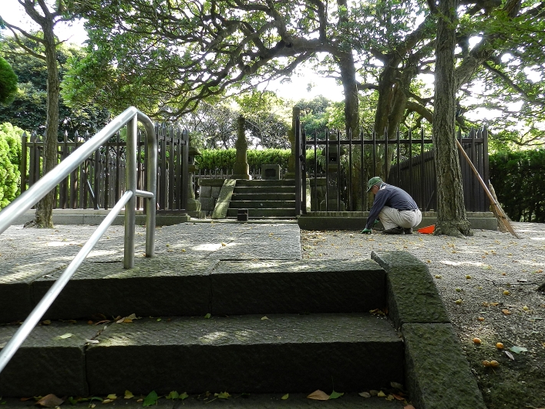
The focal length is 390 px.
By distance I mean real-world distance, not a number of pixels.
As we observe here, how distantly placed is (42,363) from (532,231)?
8.71m

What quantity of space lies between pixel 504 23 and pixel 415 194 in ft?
25.0

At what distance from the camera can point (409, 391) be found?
1612 millimetres

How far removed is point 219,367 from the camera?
5.57 feet

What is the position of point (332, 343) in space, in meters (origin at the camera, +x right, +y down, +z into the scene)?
(0.26, 0.61, 1.70)

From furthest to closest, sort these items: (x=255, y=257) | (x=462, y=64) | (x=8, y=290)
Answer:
(x=462, y=64)
(x=255, y=257)
(x=8, y=290)

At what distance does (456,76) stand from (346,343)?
8.37 meters

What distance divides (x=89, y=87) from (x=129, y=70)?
111cm

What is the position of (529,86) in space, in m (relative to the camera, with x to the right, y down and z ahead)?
(5.86, -2.68, 8.90)

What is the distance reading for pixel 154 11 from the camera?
9315mm

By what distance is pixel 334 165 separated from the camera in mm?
10415

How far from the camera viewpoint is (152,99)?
1121 cm

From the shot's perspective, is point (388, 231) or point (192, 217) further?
point (192, 217)

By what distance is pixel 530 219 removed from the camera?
11608 millimetres

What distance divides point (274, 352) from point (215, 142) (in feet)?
93.2

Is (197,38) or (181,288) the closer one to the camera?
(181,288)

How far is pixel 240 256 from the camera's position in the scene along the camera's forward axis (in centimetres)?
276

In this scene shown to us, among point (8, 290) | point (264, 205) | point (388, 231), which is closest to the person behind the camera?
point (8, 290)

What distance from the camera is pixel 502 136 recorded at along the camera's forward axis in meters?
12.9

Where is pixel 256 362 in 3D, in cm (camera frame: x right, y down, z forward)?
(-7, 69, 170)

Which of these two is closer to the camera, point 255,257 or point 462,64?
point 255,257

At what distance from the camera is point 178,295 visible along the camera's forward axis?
208 cm

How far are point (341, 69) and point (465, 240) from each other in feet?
25.7
